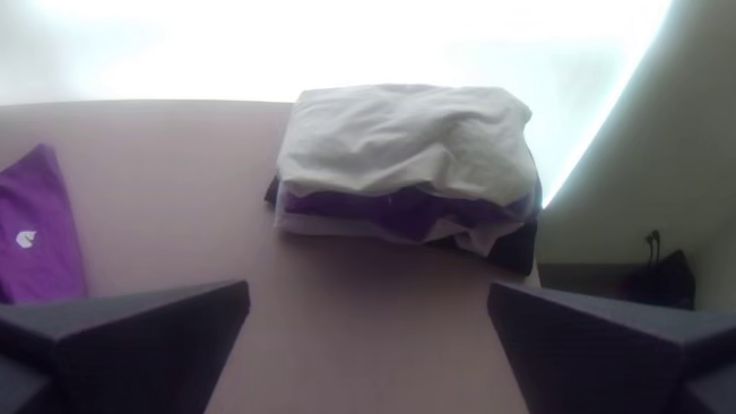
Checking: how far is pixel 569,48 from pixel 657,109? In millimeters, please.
323 millimetres
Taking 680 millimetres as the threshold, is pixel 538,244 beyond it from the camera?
yes
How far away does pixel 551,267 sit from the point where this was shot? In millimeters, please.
1346 millimetres
